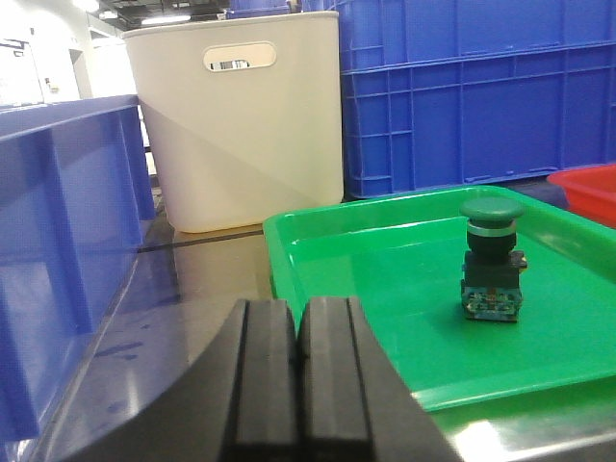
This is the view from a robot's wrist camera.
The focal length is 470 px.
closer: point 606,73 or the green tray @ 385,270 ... The green tray @ 385,270
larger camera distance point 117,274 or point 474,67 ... Point 474,67
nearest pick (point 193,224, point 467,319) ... Point 467,319
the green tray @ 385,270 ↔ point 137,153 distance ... 31 centimeters
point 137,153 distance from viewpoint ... 54 centimeters
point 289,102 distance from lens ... 53 centimeters
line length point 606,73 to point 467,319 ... 47 centimeters
